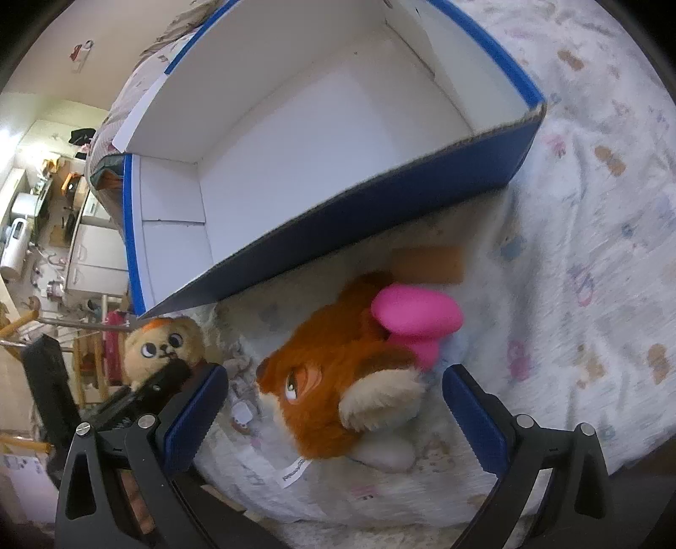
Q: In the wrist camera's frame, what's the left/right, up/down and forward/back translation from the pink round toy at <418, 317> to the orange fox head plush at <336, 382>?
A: 1.3 inches left; 1.3 inches down; 0.6 inches forward
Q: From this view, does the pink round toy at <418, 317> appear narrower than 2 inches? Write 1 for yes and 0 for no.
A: 1
